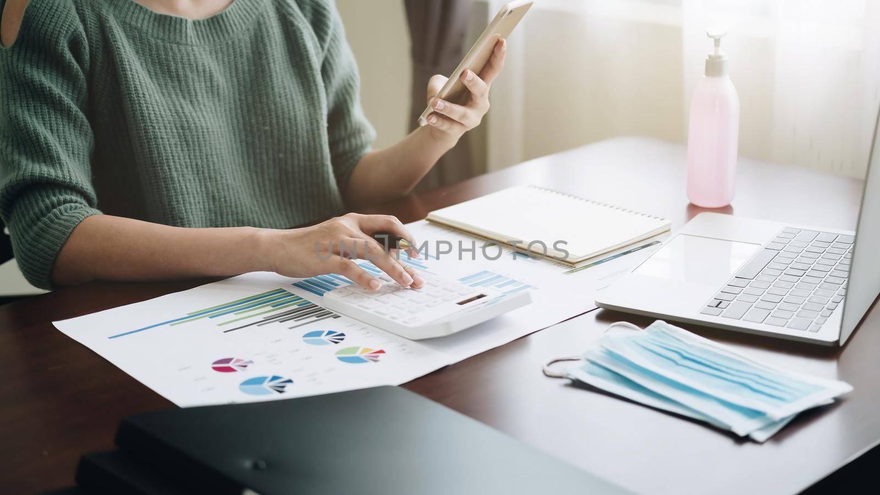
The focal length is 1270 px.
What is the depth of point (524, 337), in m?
0.901
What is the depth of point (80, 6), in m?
1.133
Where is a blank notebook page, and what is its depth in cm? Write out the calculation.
Location: (551, 221)
Endpoints: (431, 212), (665, 230)
Size in the image = sqrt((665 - 431)**2 + (230 - 212)**2) = 235 px
True size ~ 20.5 cm
Depth = focal length * true size / size in the image = 1270 * 20.5 / 235 = 110.8 cm
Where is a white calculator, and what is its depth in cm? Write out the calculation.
Location: (423, 307)
Endpoints: (321, 303), (531, 301)
Size in the image = sqrt((531 - 321)**2 + (303 - 301)**2) = 210 px
True size ~ 15.1 cm
Depth = focal length * true size / size in the image = 1270 * 15.1 / 210 = 91.3 cm
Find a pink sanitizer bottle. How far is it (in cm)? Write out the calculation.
Location: (714, 133)
Endpoints: (708, 207), (719, 29)
Size in the image = sqrt((719 - 708)**2 + (207 - 29)**2) = 178 px
True size ~ 15.8 cm
Depth = focal length * true size / size in the image = 1270 * 15.8 / 178 = 112.7 cm
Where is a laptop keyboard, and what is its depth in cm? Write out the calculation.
Location: (788, 282)
Endpoints: (704, 313), (852, 254)
Size in the image = sqrt((852 - 704)**2 + (313 - 254)**2) = 159 px
True size ~ 11.9 cm
Depth = focal length * true size / size in the image = 1270 * 11.9 / 159 = 95.1 cm
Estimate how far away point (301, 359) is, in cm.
86.2
